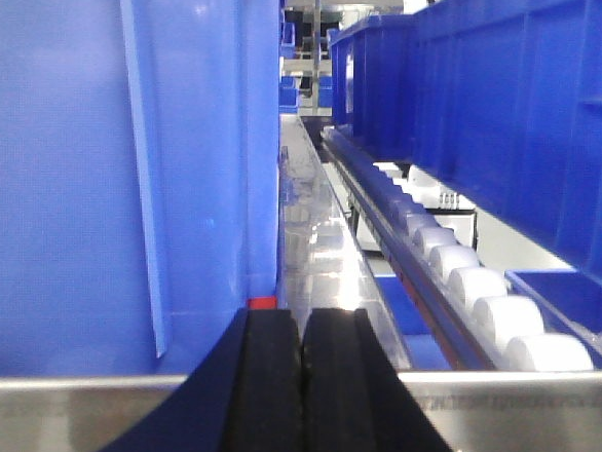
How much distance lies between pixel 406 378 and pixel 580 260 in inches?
6.26

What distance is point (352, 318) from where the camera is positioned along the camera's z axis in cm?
10.4

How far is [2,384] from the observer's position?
0.487 ft

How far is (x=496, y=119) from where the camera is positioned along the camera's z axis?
343 mm

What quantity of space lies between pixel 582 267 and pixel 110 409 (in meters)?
0.225

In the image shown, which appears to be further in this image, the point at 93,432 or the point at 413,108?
the point at 413,108

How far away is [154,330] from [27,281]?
4.8cm

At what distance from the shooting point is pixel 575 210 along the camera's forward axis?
0.834 ft

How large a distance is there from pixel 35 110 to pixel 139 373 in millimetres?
106

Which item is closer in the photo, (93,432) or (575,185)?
(93,432)

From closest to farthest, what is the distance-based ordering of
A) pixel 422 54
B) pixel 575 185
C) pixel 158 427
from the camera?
1. pixel 158 427
2. pixel 575 185
3. pixel 422 54

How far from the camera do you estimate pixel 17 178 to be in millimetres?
160

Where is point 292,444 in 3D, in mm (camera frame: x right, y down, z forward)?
(-1, 30, 71)

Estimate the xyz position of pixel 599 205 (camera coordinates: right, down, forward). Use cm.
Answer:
(13.5, -0.9, 23.2)

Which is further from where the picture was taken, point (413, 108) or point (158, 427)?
point (413, 108)

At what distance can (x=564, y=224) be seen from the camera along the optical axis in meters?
0.263

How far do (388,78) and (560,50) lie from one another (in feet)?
1.112

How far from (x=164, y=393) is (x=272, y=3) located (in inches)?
5.14

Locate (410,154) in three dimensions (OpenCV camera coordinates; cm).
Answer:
(12.6, -8.3, 58.3)

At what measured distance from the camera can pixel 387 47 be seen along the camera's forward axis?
57.9 cm

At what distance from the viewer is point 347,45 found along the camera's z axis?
733 mm

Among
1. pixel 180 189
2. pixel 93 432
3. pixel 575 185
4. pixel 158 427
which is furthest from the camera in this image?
pixel 575 185

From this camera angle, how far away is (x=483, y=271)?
0.312 meters
